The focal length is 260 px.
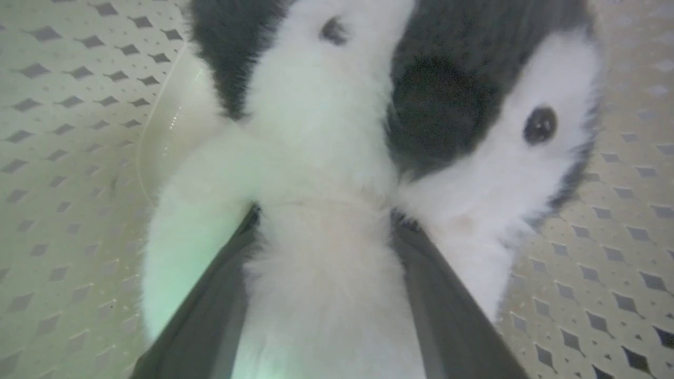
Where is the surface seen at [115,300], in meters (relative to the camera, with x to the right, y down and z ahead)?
(-0.102, 0.055, 0.117)

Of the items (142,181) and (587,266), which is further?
(142,181)

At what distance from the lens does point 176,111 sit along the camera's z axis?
158 millimetres

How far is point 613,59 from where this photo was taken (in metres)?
0.120

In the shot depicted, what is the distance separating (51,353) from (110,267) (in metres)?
0.041

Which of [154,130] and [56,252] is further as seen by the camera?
[154,130]

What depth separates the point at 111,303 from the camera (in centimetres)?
11.5

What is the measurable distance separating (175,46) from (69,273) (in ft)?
0.396

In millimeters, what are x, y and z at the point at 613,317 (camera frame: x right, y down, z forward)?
(106, 51, 90)

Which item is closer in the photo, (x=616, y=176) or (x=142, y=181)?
(x=616, y=176)

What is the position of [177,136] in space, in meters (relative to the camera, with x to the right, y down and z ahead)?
(-0.099, -0.030, 0.163)

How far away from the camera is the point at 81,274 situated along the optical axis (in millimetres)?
112

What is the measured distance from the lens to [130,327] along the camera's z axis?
0.116 m

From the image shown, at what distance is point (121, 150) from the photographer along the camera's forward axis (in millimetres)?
142

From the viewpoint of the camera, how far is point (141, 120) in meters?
0.146

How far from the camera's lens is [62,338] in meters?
0.095

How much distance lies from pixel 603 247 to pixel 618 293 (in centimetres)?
2.0

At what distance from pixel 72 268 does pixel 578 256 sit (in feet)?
0.741

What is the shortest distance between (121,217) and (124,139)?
4.3 cm

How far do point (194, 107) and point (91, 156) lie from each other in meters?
0.059

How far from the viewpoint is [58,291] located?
0.102 metres
